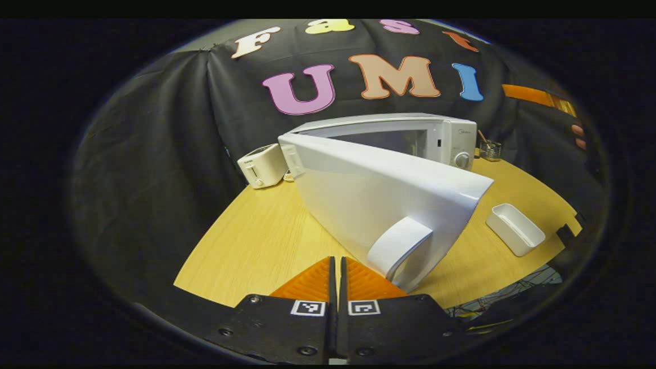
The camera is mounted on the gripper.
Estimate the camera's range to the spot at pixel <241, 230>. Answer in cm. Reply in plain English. From the viewpoint of this photo, the spot at pixel <241, 230> is 41.5 cm away.
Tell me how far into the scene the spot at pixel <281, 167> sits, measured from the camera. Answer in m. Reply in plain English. The spot at pixel <281, 167> sits 0.682 m from the camera.
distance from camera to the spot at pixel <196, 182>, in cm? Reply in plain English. The depth of the spot at pixel <196, 182> is 61.4 cm.
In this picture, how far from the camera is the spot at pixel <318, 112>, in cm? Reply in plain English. Looking through the camera, the spot at pixel <318, 112> is about 68.0 cm away.
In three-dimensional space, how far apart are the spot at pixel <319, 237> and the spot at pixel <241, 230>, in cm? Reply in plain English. The segment joining the spot at pixel <319, 237> and the spot at pixel <241, 230> has a length of 22.1 cm.
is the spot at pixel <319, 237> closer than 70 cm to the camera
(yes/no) Yes
